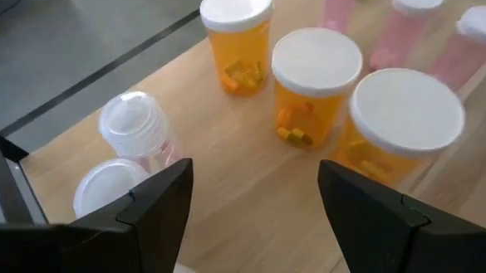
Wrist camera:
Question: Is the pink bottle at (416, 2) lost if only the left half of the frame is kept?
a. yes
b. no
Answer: a

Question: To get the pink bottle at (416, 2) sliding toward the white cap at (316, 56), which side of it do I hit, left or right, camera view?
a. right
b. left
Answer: a

